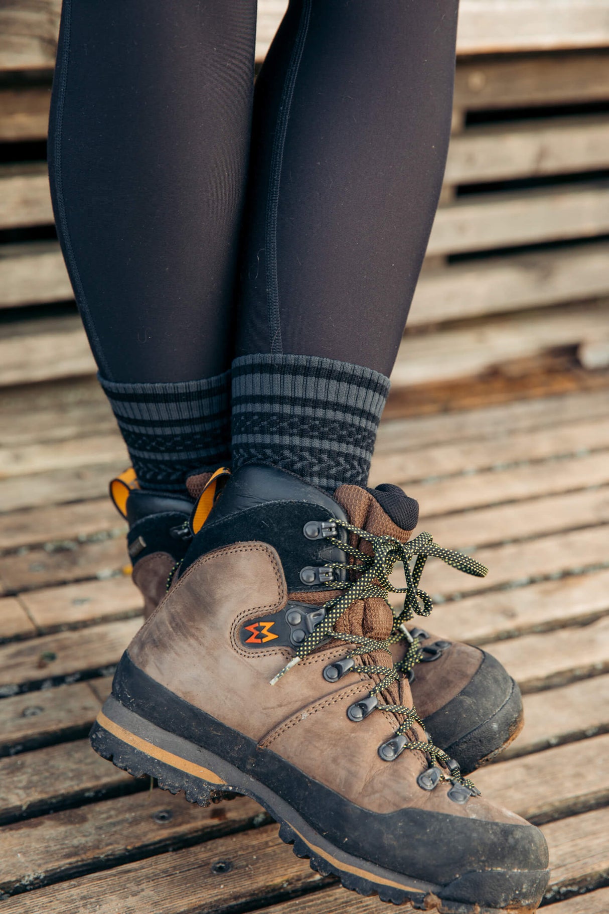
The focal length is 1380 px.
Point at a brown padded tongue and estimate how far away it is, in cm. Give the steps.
Location: (370, 608)
Edge pixels: (358, 485), (389, 701)
Apparent size = sqrt((389 - 358)**2 + (701 - 485)**2) = 218 px
Real size ~ 13.2 cm
Depth = focal length * real size / apparent size = 1380 * 13.2 / 218 = 83.6 cm
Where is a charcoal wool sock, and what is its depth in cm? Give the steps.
Location: (306, 416)
Edge pixels: (233, 398), (375, 432)
Apparent size = sqrt((375 - 233)**2 + (432 - 398)**2) = 146 px
Real size ~ 9.0 cm
Depth = focal length * real size / apparent size = 1380 * 9.0 / 146 = 85.1 cm
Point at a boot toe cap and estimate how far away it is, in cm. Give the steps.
Location: (478, 716)
Edge pixels: (453, 757), (507, 673)
Apparent size = sqrt((507 - 453)**2 + (757 - 673)**2) = 100 px
Real size ~ 6.3 cm
Depth = focal length * real size / apparent size = 1380 * 6.3 / 100 = 86.9 cm
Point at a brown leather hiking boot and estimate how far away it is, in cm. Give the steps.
Location: (432, 669)
Edge pixels: (118, 479), (519, 716)
Apparent size = sqrt((519 - 118)**2 + (716 - 479)**2) = 466 px
Real size ~ 29.8 cm
Depth = focal length * real size / apparent size = 1380 * 29.8 / 466 = 88.2 cm
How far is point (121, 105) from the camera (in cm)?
80.9
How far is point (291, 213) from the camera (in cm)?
84.6
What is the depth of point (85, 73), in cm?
81.4
